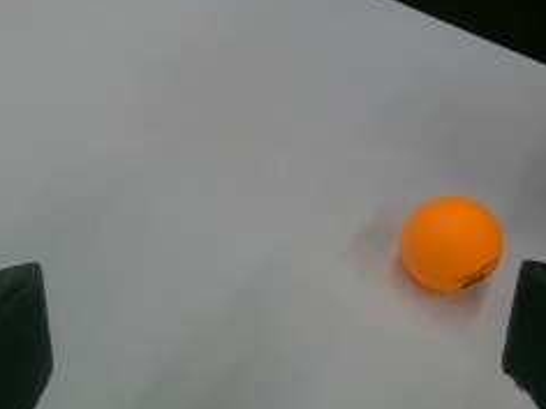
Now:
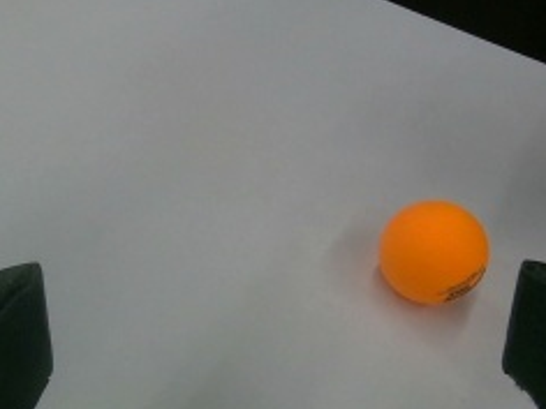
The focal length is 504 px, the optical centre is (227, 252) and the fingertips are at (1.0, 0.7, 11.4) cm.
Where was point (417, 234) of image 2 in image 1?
[436, 227]
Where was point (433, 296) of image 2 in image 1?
[450, 284]
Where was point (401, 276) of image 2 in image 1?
[420, 265]
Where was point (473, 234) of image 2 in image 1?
[488, 227]
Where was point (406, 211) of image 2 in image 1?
[425, 205]
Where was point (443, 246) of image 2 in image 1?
[460, 237]
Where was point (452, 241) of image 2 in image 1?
[469, 233]
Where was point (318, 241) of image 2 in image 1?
[339, 233]
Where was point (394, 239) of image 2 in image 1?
[413, 231]
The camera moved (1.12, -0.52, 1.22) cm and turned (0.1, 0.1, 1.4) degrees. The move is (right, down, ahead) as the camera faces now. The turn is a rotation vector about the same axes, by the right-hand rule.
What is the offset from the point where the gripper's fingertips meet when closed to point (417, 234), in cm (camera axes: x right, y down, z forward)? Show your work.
In image 1: (436, 227)
Lens distortion: small
Corrected for the turn = (436, 227) rotated by (-0.1, -0.1, -1.4) degrees = (434, 223)
Shift in x = 434 - 417 = 17 px
Pixels from centre = 434 - 227 = 207 px
Depth = (focal length * move right - pixels from centre * move ahead) / shift = (504 * 1.12 - 207 * 1.22) / 17 = (564.48 - 252.54) / 17 = 311.94 / 17 = 18.3 cm
Right of the camera = (x - centre x) * depth / focal length = (417 - 227) * 18.3 / 504 = 6.9 cm
Down from the camera = (y - centre y) * depth / focal length = (234 - 252) * 18.3 / 504 = -0.7 cm
From the fingertips = (right, down, depth) - fingertips = (6.9, -0.7, 18.3) - (1.0, 0.7, 11.4) = (5.9, -1.4, 6.9) cm
Is that point where the fingertips would close? no
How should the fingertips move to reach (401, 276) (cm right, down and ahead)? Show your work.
In image 1: (420, 265)
Lens distortion: small
Corrected for the turn = (420, 265) rotated by (-0.1, -0.1, -1.4) degrees = (419, 261)
Shift in x = 419 - 401 = 18 px
Pixels from centre = 419 - 227 = 192 px
Depth = (focal length * move right - pixels from centre * move ahead) / shift = (504 * 1.12 - 192 * 1.22) / 18 = (564.48 - 234.24) / 18 = 330.24 / 18 = 18.3 cm
Right of the camera = (x - centre x) * depth / focal length = (401 - 227) * 18.3 / 504 = 6.3 cm
Down from the camera = (y - centre y) * depth / focal length = (276 - 252) * 18.3 / 504 = 0.9 cm
From the fingertips = (right, down, depth) - fingertips = (6.3, 0.9, 18.3) - (1.0, 0.7, 11.4) = (5.3, 0.2, 6.9) cm
Is that point where the fingertips would close? no
